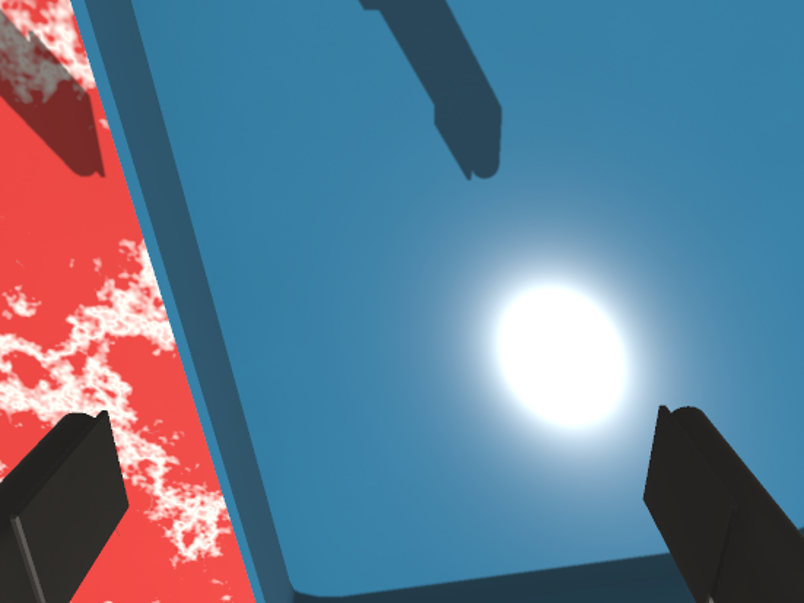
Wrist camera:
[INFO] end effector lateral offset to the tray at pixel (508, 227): right 33 millimetres
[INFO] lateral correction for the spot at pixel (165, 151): left
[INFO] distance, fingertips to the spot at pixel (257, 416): 95 millimetres
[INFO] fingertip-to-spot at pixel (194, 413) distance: 110 millimetres
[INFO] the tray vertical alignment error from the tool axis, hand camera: up 21 millimetres
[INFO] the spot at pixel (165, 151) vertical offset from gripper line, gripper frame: up 45 millimetres
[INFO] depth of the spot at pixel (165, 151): 147 millimetres
